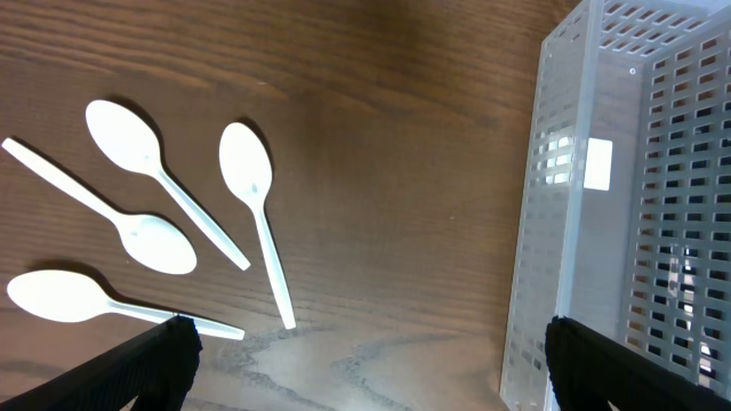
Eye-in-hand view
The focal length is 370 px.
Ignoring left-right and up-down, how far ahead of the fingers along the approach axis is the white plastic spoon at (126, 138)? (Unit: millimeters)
209 millimeters.
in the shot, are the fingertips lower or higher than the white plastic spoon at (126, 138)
Lower.
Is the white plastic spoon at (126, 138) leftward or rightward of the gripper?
Left.
